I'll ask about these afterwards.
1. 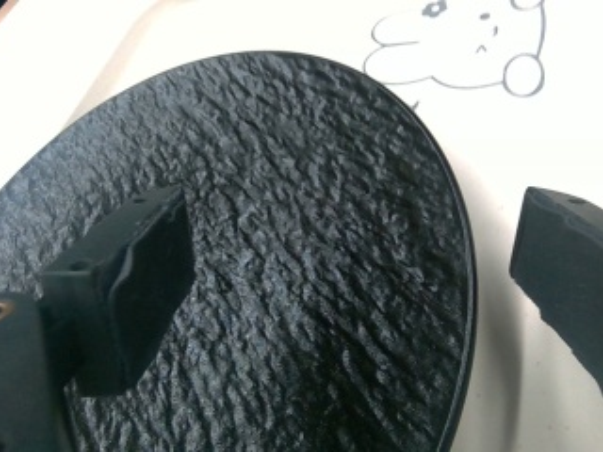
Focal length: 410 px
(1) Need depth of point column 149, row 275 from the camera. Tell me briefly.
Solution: The camera is 3 in from point column 149, row 275.
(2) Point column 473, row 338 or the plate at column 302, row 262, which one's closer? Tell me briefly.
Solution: Looks like point column 473, row 338.
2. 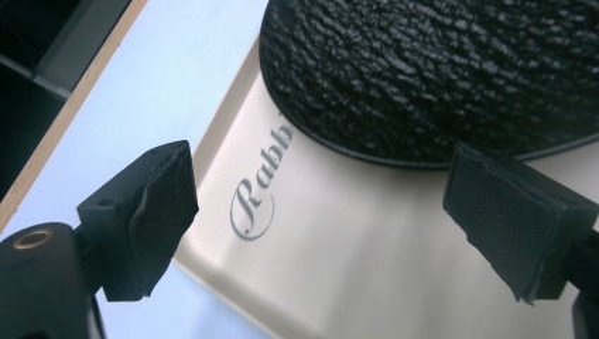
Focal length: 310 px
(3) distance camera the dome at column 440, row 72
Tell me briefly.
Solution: About 5 in from the camera.
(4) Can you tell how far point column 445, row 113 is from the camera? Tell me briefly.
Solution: Close to 5 in.
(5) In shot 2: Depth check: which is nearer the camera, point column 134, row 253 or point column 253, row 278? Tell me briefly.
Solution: Point column 134, row 253.
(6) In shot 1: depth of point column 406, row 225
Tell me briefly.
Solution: The depth is 4 in.
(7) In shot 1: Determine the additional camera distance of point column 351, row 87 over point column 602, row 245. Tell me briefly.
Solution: Estimated 3 in.
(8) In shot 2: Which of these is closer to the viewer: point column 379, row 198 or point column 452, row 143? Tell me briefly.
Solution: It's point column 452, row 143.
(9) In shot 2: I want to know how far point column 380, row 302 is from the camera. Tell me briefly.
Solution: Looks like 5 in.
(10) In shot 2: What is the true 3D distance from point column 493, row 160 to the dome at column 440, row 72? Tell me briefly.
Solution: About 3 in apart.
